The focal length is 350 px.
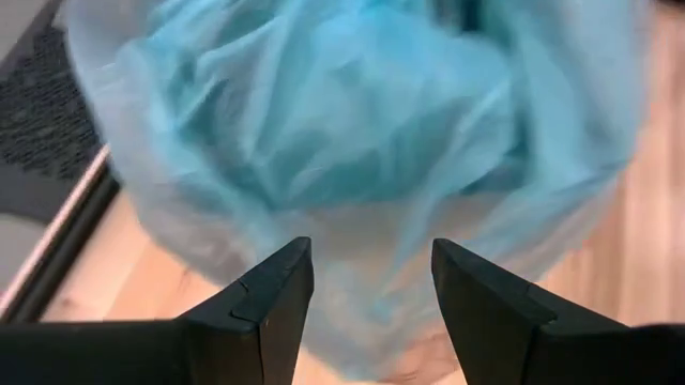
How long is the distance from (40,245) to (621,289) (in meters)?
0.58

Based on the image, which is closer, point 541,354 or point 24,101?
point 541,354

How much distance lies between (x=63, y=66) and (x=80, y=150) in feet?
0.56

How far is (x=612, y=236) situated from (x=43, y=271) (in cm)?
58.0

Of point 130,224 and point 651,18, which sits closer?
point 130,224

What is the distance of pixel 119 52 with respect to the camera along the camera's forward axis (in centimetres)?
17.1

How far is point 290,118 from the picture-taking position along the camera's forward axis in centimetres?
14.8

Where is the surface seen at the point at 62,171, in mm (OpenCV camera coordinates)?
(-430, -37, 521)

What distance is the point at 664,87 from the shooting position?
459 mm

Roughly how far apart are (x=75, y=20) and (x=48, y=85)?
0.54 metres

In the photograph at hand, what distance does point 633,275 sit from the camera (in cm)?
36.7

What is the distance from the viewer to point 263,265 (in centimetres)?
8.3

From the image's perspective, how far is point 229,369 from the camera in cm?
4.7

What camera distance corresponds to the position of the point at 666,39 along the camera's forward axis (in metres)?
0.49

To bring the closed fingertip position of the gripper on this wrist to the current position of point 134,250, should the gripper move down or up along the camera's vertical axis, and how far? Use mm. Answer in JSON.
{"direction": "down", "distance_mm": 35}

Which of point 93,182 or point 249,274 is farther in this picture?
point 93,182

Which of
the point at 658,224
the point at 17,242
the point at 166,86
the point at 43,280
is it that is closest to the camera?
the point at 166,86

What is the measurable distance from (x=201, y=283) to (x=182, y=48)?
0.24 meters

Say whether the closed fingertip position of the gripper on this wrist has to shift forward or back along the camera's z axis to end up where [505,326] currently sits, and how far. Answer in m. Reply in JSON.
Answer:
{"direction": "back", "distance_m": 0.042}

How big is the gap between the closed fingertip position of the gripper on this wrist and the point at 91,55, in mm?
178

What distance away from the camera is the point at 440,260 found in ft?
0.32

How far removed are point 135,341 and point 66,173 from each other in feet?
2.08

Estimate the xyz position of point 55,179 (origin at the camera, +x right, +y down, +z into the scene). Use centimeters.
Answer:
(-43.7, -2.6, 51.5)

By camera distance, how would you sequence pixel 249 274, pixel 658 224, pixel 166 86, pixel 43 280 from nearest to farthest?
pixel 249 274 < pixel 166 86 < pixel 43 280 < pixel 658 224

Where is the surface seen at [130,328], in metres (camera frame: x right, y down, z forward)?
(-0.022, 0.013, 0.035)

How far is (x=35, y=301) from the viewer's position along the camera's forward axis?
311 millimetres

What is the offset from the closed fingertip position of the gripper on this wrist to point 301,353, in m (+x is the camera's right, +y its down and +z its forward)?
(-0.050, 0.125, 0.207)
